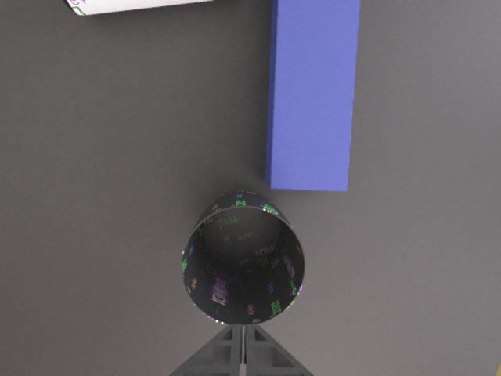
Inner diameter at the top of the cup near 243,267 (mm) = 78
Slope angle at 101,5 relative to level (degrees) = 73
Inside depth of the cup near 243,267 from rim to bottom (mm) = 100
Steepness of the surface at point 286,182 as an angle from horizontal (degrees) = 0
